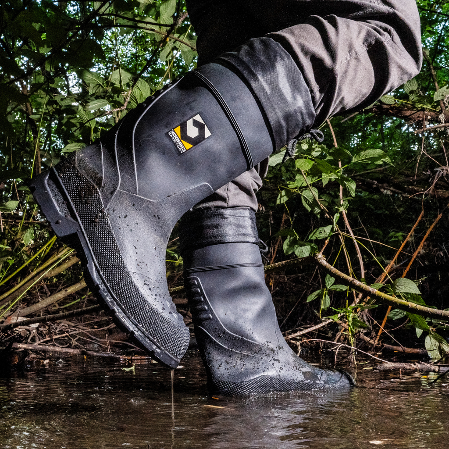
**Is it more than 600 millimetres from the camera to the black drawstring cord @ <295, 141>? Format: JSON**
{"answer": true}

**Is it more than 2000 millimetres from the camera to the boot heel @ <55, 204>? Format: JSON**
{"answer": false}

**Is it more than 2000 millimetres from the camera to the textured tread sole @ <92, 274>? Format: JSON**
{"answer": false}

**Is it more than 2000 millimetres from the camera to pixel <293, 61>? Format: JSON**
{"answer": false}

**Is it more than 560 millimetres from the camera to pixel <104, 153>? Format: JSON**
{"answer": true}

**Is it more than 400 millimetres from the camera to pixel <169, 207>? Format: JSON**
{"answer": true}

